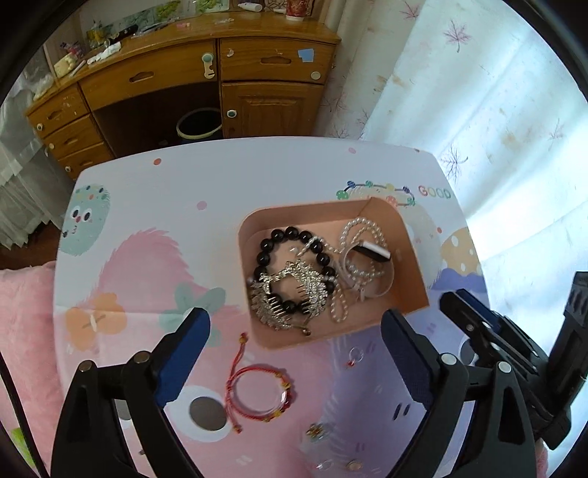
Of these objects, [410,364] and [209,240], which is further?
[209,240]

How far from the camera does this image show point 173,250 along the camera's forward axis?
22.9 centimetres

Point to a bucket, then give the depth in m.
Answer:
(198, 124), 0.885 m

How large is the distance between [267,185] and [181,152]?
5.57 inches

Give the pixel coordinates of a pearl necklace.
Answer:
(362, 229)

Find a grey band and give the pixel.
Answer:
(382, 287)

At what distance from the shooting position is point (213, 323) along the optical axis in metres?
0.21

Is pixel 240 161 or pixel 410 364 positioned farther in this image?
pixel 240 161

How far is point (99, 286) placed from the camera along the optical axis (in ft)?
0.65

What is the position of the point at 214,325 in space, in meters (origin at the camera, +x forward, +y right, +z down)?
(0.209, -0.079, 0.076)

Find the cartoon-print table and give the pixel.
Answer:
(220, 176)

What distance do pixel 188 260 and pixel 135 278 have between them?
0.07m

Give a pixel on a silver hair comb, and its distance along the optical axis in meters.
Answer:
(290, 294), 0.228 meters

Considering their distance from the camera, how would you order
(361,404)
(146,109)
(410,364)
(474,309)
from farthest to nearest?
1. (146,109)
2. (361,404)
3. (474,309)
4. (410,364)

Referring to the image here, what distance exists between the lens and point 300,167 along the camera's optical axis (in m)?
0.29

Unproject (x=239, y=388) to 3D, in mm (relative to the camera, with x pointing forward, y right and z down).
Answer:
(190, -53, 138)

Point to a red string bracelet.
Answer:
(257, 395)

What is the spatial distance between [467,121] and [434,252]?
24.9cm

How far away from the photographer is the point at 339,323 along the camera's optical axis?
0.23 meters

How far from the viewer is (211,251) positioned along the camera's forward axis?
9.26 inches

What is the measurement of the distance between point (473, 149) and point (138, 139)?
1241 millimetres

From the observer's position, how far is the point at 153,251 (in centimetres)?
22.4

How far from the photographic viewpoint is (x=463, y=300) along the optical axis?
135mm
